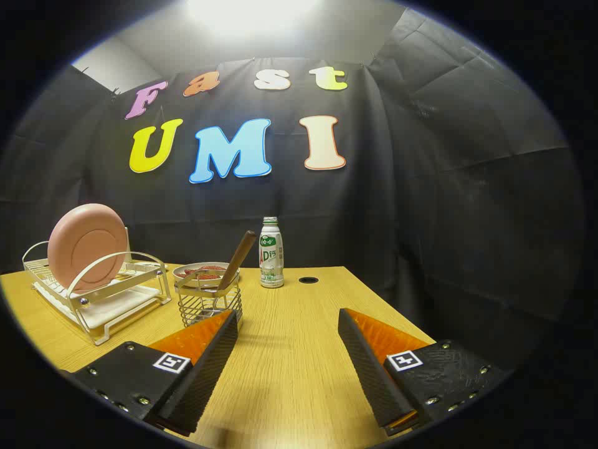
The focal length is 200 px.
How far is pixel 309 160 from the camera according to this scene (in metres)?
0.762

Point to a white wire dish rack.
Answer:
(101,297)

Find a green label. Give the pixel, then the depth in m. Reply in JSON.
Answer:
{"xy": [272, 253], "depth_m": 0.480}

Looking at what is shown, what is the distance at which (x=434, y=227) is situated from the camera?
0.556 m

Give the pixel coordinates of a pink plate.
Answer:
(87, 247)

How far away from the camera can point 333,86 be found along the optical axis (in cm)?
79.3

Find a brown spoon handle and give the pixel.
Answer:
(238, 260)

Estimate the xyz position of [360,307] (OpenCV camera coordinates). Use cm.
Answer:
(11.6, 17.2, 33.5)

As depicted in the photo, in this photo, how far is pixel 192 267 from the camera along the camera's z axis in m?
0.583

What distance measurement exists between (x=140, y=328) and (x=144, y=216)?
0.704 metres

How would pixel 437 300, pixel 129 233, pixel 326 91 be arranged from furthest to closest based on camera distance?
pixel 326 91 → pixel 129 233 → pixel 437 300

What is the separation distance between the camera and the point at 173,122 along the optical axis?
746 mm

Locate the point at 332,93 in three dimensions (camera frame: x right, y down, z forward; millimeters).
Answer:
(173, -735, 790)

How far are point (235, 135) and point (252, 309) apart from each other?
762 mm

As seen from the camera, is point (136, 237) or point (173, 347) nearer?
point (173, 347)

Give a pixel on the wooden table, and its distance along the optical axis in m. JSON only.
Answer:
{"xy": [285, 355], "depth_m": 0.203}

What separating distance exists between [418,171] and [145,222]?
44.30 inches

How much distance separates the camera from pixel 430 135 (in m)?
0.540

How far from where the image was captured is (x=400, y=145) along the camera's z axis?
0.705 m

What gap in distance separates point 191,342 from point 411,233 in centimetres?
74.7

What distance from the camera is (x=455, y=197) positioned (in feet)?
1.554

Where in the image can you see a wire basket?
[209, 301]

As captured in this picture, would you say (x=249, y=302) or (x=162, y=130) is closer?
(x=249, y=302)
